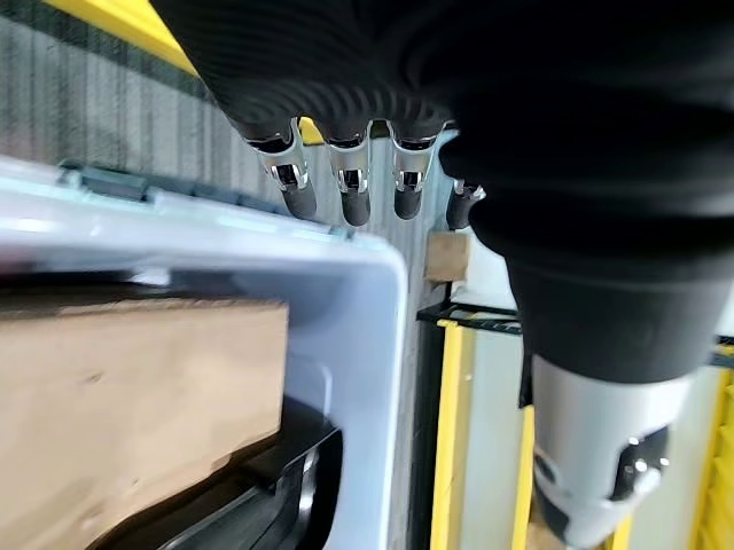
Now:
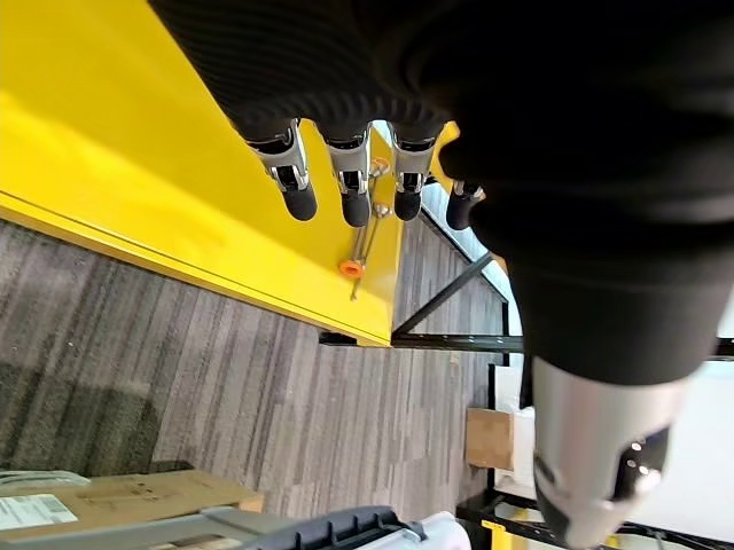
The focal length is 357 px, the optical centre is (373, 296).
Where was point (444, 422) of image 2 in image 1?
[405, 242]
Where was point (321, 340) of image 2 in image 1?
hidden
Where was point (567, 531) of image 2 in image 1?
on the gripper
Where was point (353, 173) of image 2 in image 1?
on the gripper
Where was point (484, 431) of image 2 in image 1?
[443, 250]
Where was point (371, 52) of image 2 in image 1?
on the gripper
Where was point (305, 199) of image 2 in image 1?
on the gripper
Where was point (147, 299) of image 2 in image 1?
[18, 63]
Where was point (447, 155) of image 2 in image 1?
on the gripper
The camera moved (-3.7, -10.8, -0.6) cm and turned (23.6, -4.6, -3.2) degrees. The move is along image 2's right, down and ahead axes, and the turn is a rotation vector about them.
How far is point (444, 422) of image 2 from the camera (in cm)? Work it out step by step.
In image 1: (405, 242)
Lens distortion: small
Corrected for the turn = (405, 242) rotated by (-23.6, 4.6, 3.2) degrees = (435, 395)
Shift in y = 395 − 422 = -27 px
Pixels from centre = 395 − 296 = 99 px
Depth = (focal length × move down − pixels from centre × move ahead) / shift = (357 × (-10.8) − 99 × (-0.6)) / (-27) = (-3855.6 − (-59.4)) / (-27) = -3796.2 / (-27) = 140.6 cm
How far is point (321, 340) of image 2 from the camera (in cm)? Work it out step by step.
In image 1: hidden, so can't triangulate
Estimated depth ≈ 87.0 cm
